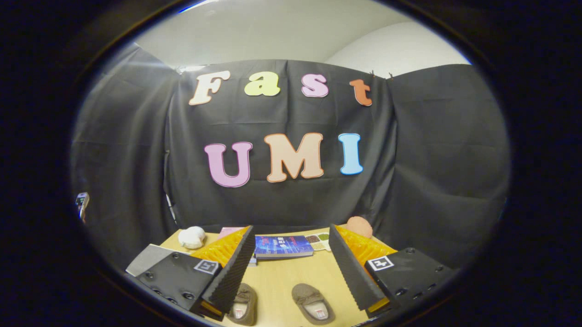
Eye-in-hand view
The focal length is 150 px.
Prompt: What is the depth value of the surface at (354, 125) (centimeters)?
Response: roughly 93.2 cm

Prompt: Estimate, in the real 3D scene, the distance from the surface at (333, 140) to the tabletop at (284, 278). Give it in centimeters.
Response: roughly 88.9 cm

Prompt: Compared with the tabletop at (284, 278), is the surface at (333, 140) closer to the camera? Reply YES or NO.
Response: NO

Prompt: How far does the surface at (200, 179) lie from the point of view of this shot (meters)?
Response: roughly 0.871 m

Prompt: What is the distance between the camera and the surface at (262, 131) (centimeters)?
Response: roughly 87.3 cm

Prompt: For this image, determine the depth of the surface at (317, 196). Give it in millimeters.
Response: roughly 931 mm

